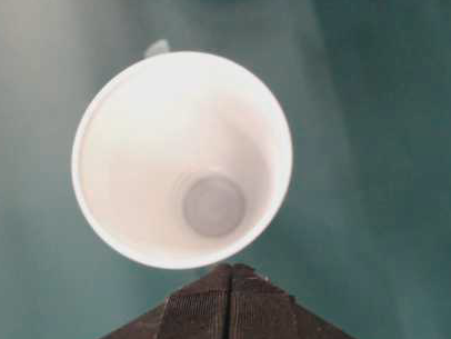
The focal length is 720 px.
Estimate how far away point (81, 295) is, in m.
0.330
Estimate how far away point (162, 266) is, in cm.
24.9
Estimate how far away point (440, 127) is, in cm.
32.3
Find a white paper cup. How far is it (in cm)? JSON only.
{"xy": [183, 160], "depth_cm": 31.5}
